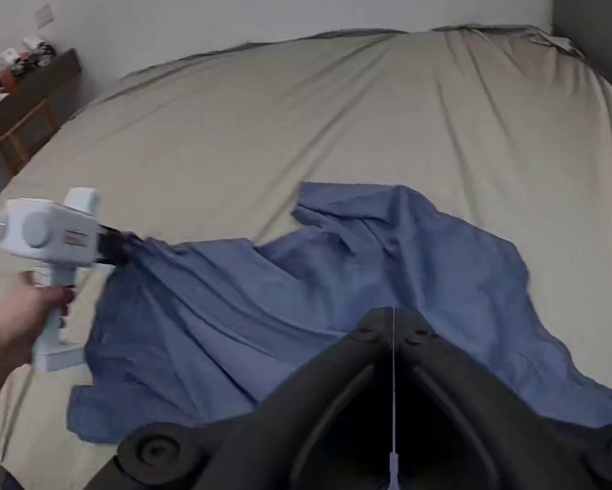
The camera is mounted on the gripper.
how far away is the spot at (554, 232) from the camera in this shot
roughly 373 millimetres

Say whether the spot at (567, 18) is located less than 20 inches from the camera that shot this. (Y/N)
N

